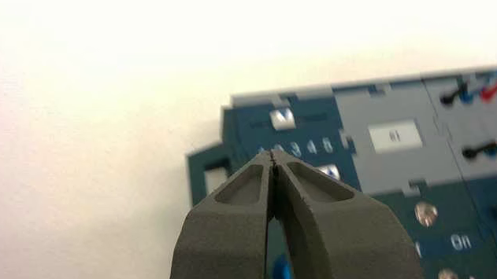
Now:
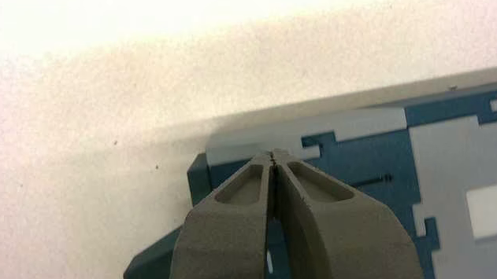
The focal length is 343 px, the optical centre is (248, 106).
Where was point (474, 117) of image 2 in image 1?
[367, 92]
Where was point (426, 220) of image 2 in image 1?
[348, 139]
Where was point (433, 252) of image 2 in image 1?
[353, 157]
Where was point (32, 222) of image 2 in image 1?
[109, 176]
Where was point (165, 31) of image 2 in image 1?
[203, 71]
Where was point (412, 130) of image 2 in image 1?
[336, 95]
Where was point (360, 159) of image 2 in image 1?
[309, 107]
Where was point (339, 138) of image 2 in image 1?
[298, 97]
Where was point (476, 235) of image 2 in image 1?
[377, 150]
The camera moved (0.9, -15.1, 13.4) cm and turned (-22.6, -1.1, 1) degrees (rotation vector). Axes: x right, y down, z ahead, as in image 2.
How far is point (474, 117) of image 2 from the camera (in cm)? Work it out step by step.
Match in image 1: (367, 92)
Lens distortion: small
Corrected for the turn = (367, 92) rotated by (22.6, 1.1, -1) degrees = (386, -57)
Disparity in y = -57 − 117 = -174 px
Pixels from centre = -57 − 106 = -163 px
Depth = (focal length × move down − pixels from centre × move ahead) / disparity = (343 × (-15.1) − (-163) × 13.4) / (-174) = (-5179.3 − (-2184.2)) / (-174) = -2995.1 / (-174) = 17.2 cm
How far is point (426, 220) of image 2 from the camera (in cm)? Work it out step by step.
Match in image 1: (348, 139)
Lens distortion: small
Corrected for the turn = (348, 139) rotated by (22.6, 1.1, -1) degrees = (359, -2)
Disparity in y = -2 − 220 = -222 px
Pixels from centre = -2 − 106 = -108 px
Depth = (focal length × move down − pixels from centre × move ahead) / disparity = (343 × (-15.1) − (-108) × 13.4) / (-222) = (-5179.3 − (-1447.2)) / (-222) = -3732.1 / (-222) = 16.8 cm
